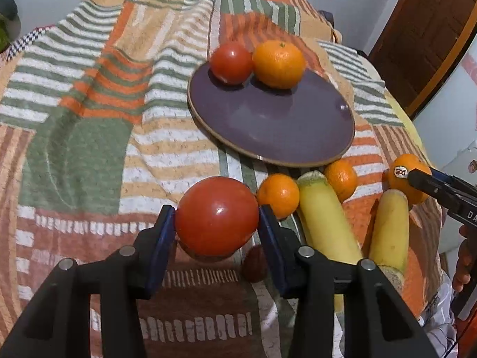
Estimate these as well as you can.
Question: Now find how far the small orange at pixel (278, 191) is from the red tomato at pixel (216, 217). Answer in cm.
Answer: 6.5 cm.

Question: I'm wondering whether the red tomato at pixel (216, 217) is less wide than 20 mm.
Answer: No.

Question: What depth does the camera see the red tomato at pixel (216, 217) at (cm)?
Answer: 9.6 cm.

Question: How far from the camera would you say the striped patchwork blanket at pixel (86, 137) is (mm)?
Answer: 169 mm.

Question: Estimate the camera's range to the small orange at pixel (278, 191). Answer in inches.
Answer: 5.7 in.

